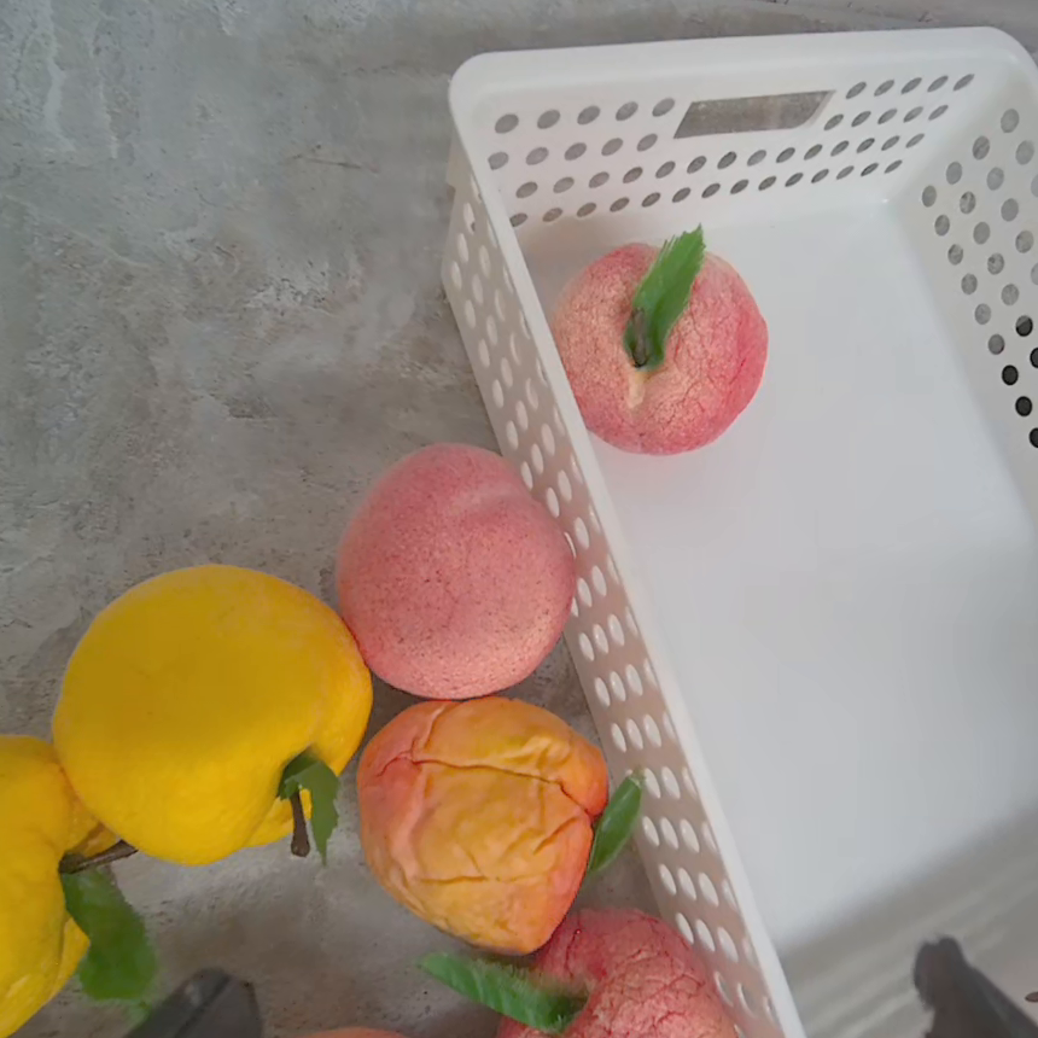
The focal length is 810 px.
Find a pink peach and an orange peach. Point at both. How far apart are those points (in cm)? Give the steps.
Pink peach: at (452, 557), depth ≈ 20.7 cm
Orange peach: at (484, 788), depth ≈ 21.5 cm
Gap across the image ≈ 5.8 cm
Depth gap = 21.5 − 20.7 = 0.8 cm
Straight-line distance = √(gap across the image² + depth gap²) = √(5.8² + 0.8²) = 5.9 cm
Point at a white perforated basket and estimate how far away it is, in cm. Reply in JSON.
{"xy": [951, 672], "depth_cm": 32.9}
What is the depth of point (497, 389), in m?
0.274
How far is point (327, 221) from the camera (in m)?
0.296
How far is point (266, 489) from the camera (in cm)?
26.5
